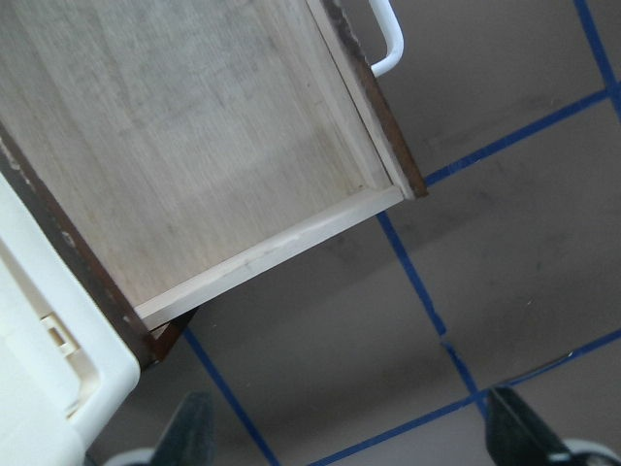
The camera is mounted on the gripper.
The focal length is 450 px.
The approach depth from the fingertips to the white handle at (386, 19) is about 5.3 inches.
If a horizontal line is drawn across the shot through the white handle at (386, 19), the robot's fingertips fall below it.
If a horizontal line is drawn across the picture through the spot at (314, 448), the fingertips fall above it.
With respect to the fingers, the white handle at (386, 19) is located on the right.
